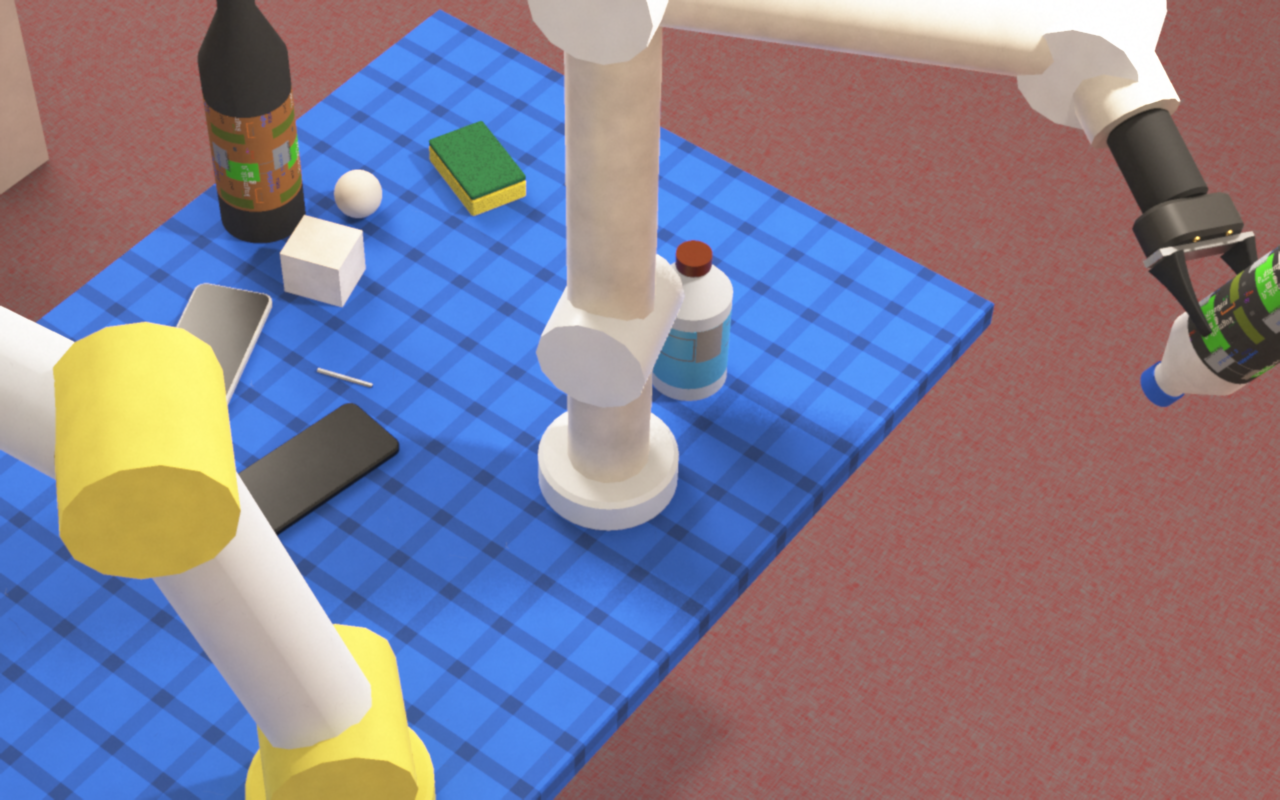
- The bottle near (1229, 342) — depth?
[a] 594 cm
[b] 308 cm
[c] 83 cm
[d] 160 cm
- d
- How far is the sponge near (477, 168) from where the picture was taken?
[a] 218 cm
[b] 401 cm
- a
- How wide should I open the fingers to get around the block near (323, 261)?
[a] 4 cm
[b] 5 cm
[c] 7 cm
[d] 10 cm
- c
